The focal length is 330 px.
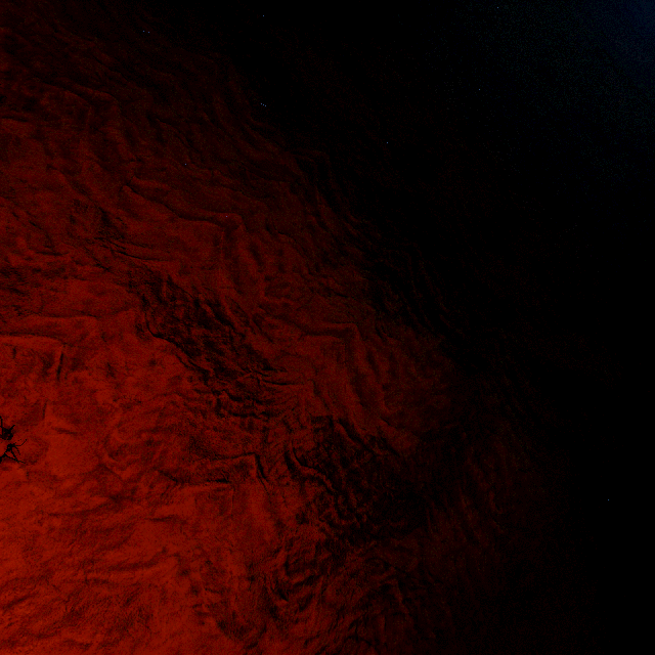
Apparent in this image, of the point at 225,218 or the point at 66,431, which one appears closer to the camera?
the point at 66,431

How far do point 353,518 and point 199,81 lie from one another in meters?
4.18

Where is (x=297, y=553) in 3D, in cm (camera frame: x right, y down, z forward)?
(-20, 153, 222)

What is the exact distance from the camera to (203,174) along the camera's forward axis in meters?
2.88

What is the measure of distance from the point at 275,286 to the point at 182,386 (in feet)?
3.60

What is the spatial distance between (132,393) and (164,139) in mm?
2186

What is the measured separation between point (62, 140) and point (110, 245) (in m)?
0.93

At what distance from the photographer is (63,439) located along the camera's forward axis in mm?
1892

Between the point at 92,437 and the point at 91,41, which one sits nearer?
the point at 92,437

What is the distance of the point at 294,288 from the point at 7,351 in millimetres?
1918

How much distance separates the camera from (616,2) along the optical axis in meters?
14.2

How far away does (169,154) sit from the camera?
2809 mm

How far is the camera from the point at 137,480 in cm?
197

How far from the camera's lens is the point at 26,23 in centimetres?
249

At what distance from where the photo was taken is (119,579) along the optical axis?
5.90 ft

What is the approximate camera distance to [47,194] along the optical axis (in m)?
2.29

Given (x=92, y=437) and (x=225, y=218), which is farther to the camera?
(x=225, y=218)

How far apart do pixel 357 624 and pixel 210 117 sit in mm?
4326

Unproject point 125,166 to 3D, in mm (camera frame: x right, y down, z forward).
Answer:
(-1615, -1288, 2617)

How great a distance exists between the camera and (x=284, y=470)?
7.67ft

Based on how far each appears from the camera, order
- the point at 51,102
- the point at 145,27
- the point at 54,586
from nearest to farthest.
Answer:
the point at 54,586 → the point at 51,102 → the point at 145,27

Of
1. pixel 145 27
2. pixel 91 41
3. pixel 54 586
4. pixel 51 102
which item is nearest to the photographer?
pixel 54 586

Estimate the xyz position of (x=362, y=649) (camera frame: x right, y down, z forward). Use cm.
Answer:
(24, 214, 218)
